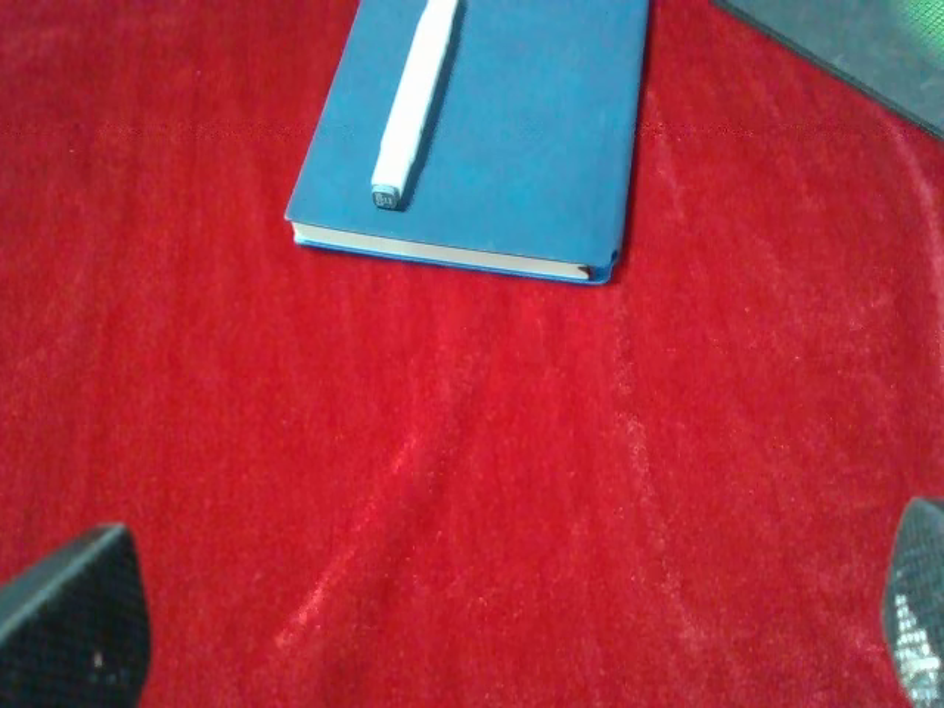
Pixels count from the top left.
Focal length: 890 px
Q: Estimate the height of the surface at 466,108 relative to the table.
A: The surface at 466,108 is 1.7cm above the table.
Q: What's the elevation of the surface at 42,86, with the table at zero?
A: The surface at 42,86 is 0.0cm above the table.
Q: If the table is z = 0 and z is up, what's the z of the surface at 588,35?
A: The surface at 588,35 is 1.6cm above the table.
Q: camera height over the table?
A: The lens's height over the table is 34.7cm.
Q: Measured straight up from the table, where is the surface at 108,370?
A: Measured up from the table, the surface at 108,370 is at 0.0cm.
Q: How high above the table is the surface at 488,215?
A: The surface at 488,215 is 1.5cm above the table.
